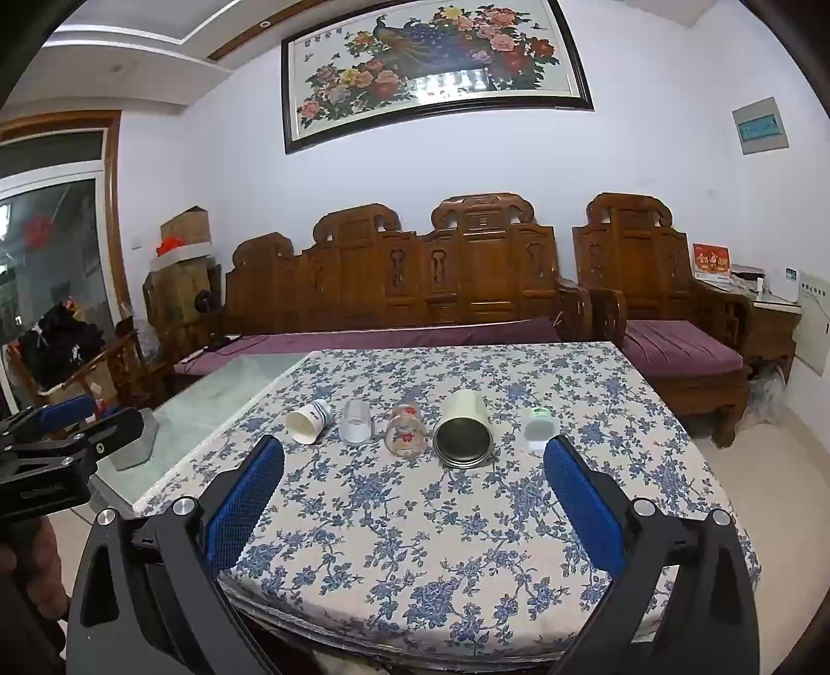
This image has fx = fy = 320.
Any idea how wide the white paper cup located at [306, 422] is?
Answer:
6 centimetres
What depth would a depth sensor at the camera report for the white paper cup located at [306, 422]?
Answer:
56 centimetres
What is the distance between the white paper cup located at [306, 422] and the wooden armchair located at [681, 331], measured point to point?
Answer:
149 centimetres
